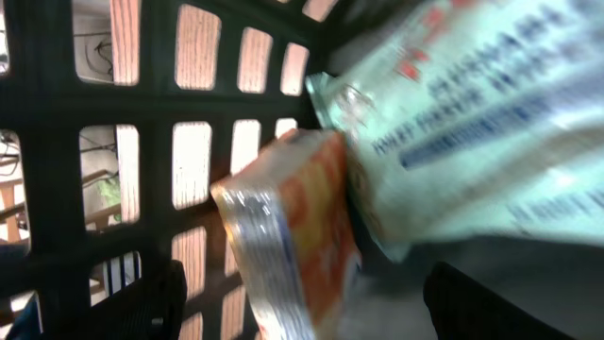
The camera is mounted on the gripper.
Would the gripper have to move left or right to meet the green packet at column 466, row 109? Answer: Right.
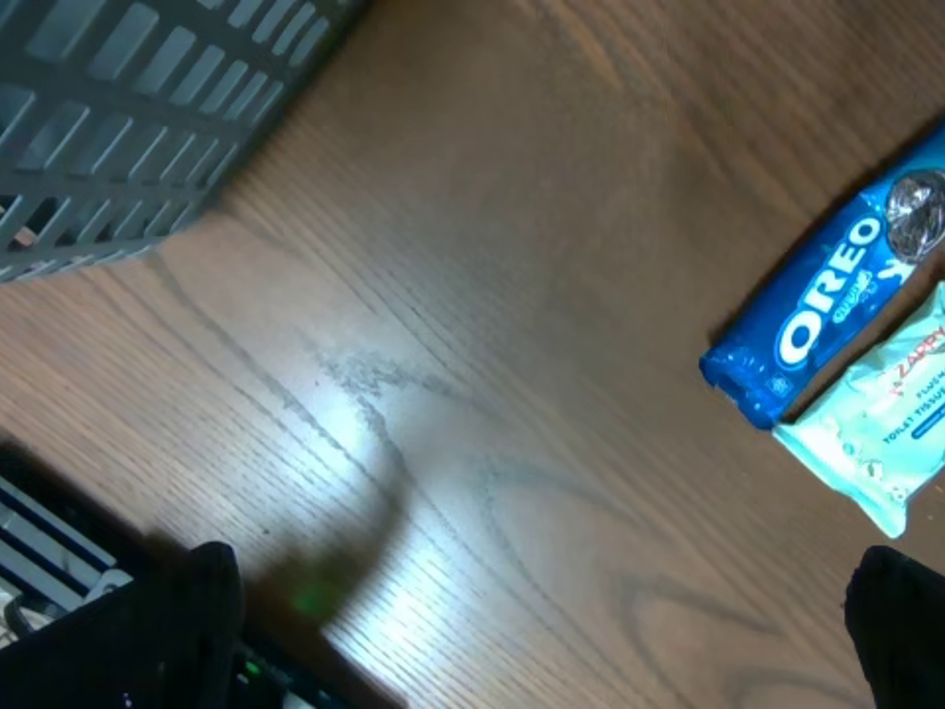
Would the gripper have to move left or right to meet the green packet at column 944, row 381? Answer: Right.
